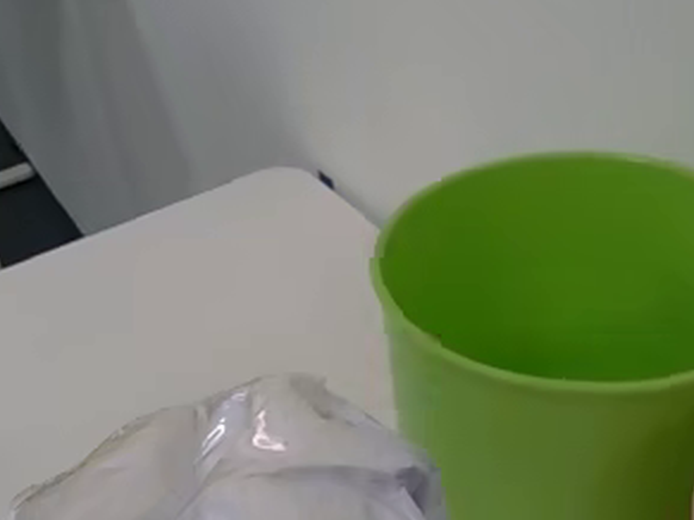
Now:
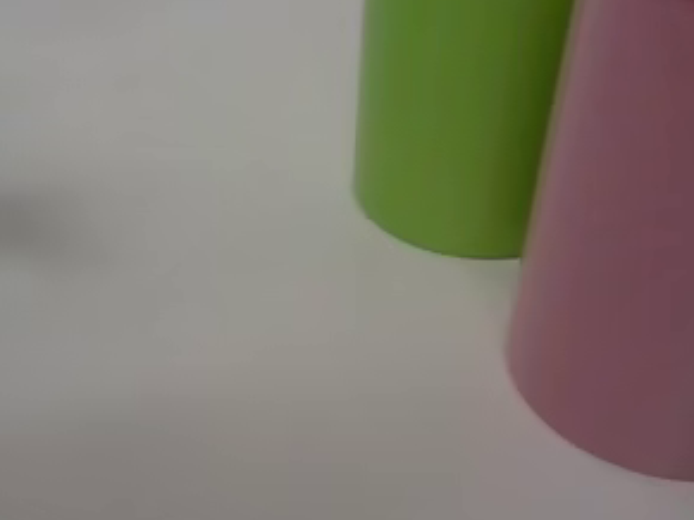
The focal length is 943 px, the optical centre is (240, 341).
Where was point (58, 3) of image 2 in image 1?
[52, 329]
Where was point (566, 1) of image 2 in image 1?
[657, 498]
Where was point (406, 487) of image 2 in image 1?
out of view
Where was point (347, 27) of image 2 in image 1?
[372, 323]
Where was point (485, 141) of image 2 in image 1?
out of view
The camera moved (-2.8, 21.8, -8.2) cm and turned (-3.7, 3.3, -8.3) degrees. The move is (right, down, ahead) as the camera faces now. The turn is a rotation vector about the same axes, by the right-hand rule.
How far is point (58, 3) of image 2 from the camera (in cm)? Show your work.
In image 1: (52, 329)
Lens distortion: small
With the camera's turn undone = (52, 329) rotated by (3.7, -3.3, 8.3) degrees = (2, 236)
Disparity in y = 236 - 3 = 233 px
Pixels from centre = 236 - 341 = -105 px
Depth = (focal length · move down - pixels from centre · move ahead) / disparity = (943 · 21.8 - (-105) · (-8.2)) / 233 = (20557.4 - 861) / 233 = 19696.4 / 233 = 84.5 cm
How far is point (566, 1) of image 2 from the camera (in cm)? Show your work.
In image 1: (657, 498)
Lens distortion: small
With the camera's turn undone = (657, 498) rotated by (3.7, -3.3, 8.3) degrees = (568, 486)
Disparity in y = 486 - 1 = 485 px
Pixels from centre = 486 - 341 = 145 px
Depth = (focal length · move down - pixels from centre · move ahead) / disparity = (943 · 21.8 - 145 · (-8.2)) / 485 = (20557.4 - (-1189)) / 485 = 21746.4 / 485 = 44.8 cm
